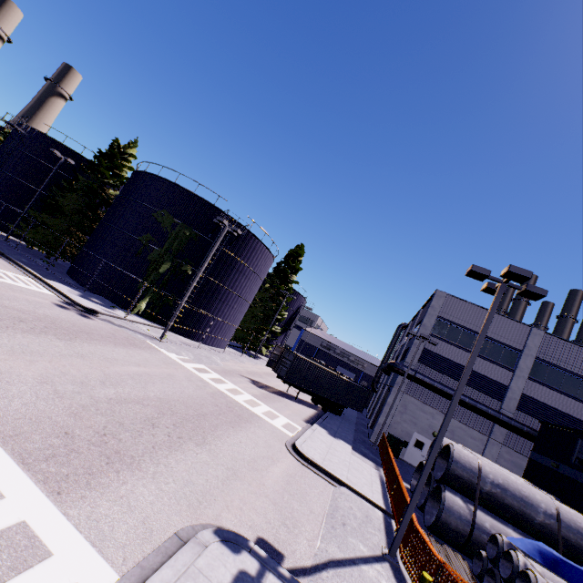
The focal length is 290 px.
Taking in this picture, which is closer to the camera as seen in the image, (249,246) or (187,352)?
(187,352)

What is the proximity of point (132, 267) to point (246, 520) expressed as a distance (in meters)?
23.8

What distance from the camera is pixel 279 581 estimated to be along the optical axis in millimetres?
5883

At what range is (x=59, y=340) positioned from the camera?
493 inches

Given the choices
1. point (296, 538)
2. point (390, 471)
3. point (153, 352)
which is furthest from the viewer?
point (153, 352)

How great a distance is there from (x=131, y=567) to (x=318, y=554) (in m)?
4.94

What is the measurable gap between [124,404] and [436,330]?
25546 mm

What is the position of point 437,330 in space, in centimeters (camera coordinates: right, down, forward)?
(1350, 357, 2691)

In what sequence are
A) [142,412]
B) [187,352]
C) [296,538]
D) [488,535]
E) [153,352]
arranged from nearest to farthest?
[296,538] → [142,412] → [488,535] → [153,352] → [187,352]

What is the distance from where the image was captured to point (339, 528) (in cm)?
924

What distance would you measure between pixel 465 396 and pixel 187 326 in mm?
24919

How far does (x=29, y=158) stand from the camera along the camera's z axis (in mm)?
33844

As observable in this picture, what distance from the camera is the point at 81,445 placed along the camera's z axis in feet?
23.3

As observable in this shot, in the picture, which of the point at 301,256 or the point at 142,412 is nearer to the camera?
the point at 142,412

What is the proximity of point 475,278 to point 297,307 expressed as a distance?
41.0m

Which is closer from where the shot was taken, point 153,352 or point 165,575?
point 165,575

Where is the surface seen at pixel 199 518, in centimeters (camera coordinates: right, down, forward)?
(-215, 530, 679)

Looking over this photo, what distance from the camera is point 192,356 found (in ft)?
71.6

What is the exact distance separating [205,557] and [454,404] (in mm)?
8371

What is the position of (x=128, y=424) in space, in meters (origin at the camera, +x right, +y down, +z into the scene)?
(-5.03, 4.13, 9.02)

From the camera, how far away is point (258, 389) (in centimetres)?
2308

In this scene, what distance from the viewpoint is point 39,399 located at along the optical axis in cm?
800

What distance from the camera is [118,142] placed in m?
32.8
